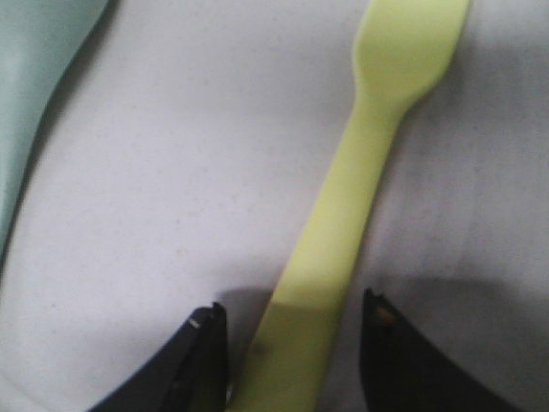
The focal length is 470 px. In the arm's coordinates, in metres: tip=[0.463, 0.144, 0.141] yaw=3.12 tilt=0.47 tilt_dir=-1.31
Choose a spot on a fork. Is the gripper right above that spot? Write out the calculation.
Fork: at (406, 38)
Going straight down, the gripper lands at: (296, 337)
Offset right in the image ≈ 0.029 m
Offset up in the image ≈ 0.076 m
Image right, in the arm's axes = (cos(yaw), sin(yaw)) = (cos(3.12), sin(3.12)) = (-1.000, 0.022)
Image up, in the arm's axes = (-sin(yaw), cos(yaw)) = (-0.022, -1.000)
Move = offset right · image right + offset up · image up = 0.029 · (-1.000, 0.022) + 0.076 · (-0.022, -1.000) = (-0.031, -0.075) m
Goal = tip + move = (0.463, 0.144) + (-0.031, -0.075) = (0.432, 0.069) m
Length of the move = √((-0.031)² + (-0.075)²) = 0.081 m
Lined up (within 0.02 m)? 0.081 ≥ 0.02, so no
